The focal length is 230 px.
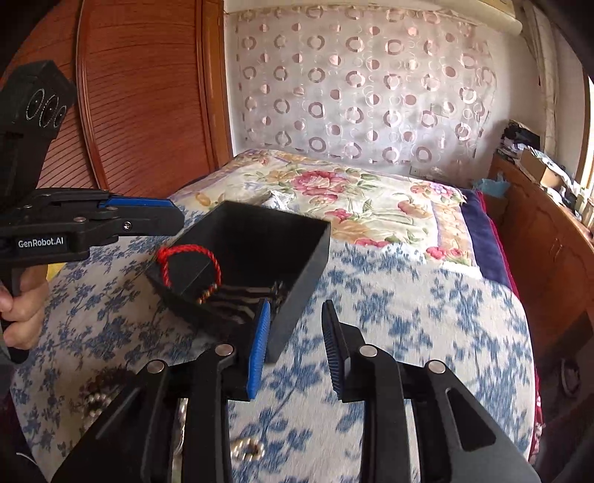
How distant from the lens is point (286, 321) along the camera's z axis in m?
0.158

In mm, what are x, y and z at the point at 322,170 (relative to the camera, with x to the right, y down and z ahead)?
(145, -433, 1184)

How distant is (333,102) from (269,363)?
1.980 meters

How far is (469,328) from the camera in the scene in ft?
0.558

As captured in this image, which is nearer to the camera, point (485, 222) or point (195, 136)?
point (485, 222)

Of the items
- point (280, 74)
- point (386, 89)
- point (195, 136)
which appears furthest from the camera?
point (280, 74)

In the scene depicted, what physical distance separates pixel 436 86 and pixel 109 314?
2.120m

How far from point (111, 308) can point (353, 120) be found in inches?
77.82

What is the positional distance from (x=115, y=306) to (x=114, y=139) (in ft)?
2.734

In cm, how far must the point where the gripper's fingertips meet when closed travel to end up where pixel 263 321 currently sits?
3.3

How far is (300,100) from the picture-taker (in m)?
1.673

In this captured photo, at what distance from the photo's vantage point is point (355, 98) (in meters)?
1.518

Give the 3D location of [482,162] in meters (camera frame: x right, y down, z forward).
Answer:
(1.579, -0.747, 1.348)

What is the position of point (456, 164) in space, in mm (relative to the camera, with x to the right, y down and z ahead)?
(1341, -721, 1458)

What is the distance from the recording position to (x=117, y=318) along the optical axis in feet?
0.623

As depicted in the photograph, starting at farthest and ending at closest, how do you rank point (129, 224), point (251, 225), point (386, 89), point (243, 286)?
1. point (386, 89)
2. point (251, 225)
3. point (243, 286)
4. point (129, 224)

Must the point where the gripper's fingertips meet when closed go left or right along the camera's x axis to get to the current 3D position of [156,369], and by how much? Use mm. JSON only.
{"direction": "left", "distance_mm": 50}

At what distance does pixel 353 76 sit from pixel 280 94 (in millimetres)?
665

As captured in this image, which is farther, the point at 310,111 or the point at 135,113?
the point at 310,111

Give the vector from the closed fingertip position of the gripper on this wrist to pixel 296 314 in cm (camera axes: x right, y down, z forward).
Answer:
(-0.1, 1.5, 5.0)

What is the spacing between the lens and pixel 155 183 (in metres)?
0.909

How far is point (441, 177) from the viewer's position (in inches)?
62.27

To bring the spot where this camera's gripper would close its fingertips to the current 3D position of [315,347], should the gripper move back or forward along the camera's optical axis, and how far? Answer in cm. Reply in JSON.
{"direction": "forward", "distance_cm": 4.8}

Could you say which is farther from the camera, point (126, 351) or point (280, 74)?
point (280, 74)

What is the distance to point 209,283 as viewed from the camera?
0.743 ft

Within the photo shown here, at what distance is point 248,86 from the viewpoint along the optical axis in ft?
5.600

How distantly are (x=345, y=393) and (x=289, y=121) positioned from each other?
84.52 inches
